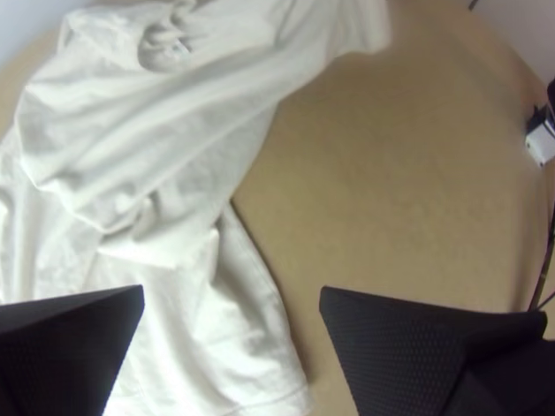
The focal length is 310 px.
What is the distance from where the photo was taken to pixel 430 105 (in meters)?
0.340

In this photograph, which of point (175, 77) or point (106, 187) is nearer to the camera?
point (106, 187)

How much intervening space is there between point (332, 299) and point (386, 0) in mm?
535

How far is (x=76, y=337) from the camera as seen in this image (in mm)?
55

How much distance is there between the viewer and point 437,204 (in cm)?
29.4

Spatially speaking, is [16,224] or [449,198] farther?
[449,198]

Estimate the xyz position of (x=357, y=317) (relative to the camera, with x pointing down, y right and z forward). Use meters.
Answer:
(0.031, 0.024, 0.083)

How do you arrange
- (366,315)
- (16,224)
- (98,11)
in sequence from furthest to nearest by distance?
(98,11), (16,224), (366,315)

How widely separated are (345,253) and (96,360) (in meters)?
0.227

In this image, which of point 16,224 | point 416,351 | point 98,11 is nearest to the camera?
point 416,351

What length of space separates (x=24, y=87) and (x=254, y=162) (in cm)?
32.9

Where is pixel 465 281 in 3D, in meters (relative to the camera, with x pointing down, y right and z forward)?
(0.074, 0.202, 0.272)

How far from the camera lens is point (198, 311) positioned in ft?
0.754

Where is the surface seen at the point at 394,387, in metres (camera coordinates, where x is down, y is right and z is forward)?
(0.043, 0.031, 0.062)

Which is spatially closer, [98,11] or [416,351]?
[416,351]

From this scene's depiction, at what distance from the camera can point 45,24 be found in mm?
359

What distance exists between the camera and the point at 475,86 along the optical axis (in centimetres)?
37.6

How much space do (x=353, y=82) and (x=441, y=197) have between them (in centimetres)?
16.2

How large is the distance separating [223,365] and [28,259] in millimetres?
210

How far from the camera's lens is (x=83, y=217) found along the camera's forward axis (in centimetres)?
23.9

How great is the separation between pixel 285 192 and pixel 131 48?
0.216m

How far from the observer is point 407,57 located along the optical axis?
365 mm

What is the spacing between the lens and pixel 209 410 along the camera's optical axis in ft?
0.668
